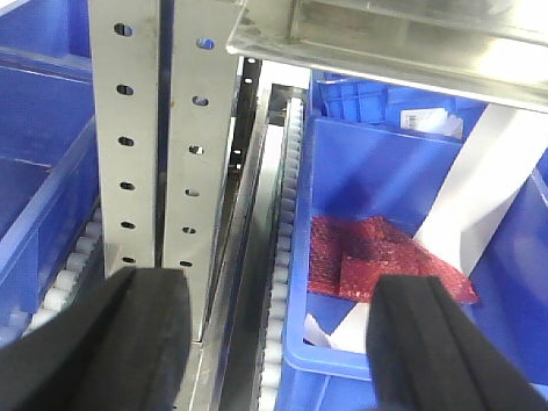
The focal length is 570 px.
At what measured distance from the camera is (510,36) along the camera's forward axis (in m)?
0.26

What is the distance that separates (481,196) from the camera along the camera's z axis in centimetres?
81.4

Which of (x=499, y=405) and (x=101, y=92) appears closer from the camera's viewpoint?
(x=499, y=405)

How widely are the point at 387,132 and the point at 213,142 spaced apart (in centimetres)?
43.5

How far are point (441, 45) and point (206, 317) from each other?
17.31 inches

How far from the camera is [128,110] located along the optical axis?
1.442 ft

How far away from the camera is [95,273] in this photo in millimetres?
685

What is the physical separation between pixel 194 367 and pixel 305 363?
169 millimetres

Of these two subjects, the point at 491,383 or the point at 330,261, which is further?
the point at 330,261

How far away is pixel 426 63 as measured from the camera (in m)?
0.30

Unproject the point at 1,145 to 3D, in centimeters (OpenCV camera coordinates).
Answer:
(-40.4, -8.9, 84.4)

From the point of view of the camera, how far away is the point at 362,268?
0.80 meters

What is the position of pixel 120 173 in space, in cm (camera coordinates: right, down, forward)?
(-13.0, -2.7, 48.0)

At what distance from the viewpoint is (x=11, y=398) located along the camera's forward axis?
7.0 centimetres

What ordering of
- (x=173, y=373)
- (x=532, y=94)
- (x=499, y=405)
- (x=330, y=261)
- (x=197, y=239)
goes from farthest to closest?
(x=330, y=261) → (x=197, y=239) → (x=532, y=94) → (x=173, y=373) → (x=499, y=405)

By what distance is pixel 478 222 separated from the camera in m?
0.83

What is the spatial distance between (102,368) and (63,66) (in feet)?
2.59
